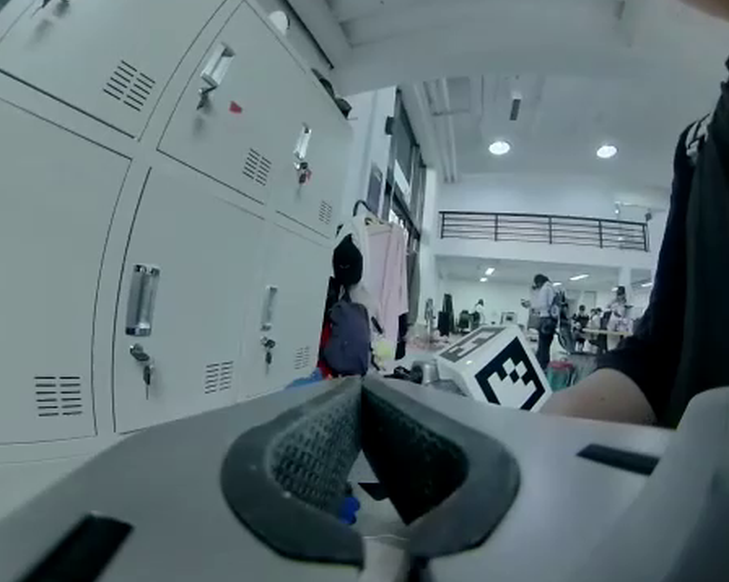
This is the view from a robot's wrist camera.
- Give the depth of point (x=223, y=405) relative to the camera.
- Estimated at 47.2 cm.
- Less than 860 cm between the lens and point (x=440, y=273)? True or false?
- True.
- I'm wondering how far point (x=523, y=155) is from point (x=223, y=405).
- I'd say 598.8 cm.
